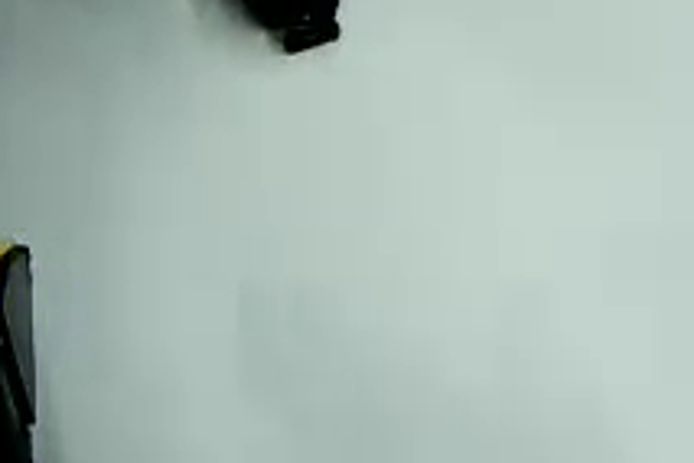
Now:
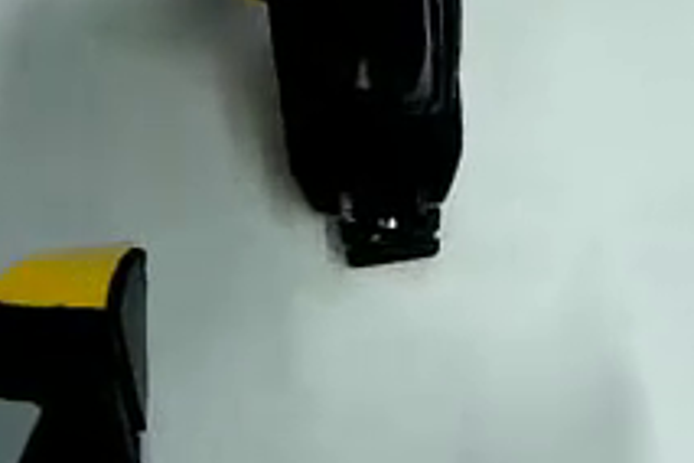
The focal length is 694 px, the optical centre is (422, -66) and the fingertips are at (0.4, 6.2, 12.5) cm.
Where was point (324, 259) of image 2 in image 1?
[265, 58]
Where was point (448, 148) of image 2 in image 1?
out of view
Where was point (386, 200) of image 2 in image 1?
[302, 2]
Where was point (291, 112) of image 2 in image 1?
out of view
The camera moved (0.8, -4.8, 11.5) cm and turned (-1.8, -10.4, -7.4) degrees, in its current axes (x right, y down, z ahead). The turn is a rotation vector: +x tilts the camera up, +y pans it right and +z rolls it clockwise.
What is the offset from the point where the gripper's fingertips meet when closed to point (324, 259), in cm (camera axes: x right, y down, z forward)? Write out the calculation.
In image 1: (265, 58)
Lens distortion: too large to triangulate
Depth by eye ≈ 16.3 cm
Right of the camera ≈ -2.5 cm
Down from the camera ≈ 8.3 cm
Offset = (right, down, depth) - fingertips = (-2.5, 8.3, 16.3) - (0.4, 6.2, 12.5) = (-2.9, 2.1, 3.8) cm
Between the fingers? no
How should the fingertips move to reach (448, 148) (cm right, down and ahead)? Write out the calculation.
In image 1: out of view, so can't triangulate
Depth by eye ≈ 16.0 cm
Right of the camera ≈ 0.6 cm
Down from the camera ≈ 5.1 cm
Offset = (right, down, depth) - fingertips = (0.6, 5.1, 16.0) - (0.4, 6.2, 12.5) = (0.2, -1.1, 3.5) cm
Between the fingers? no
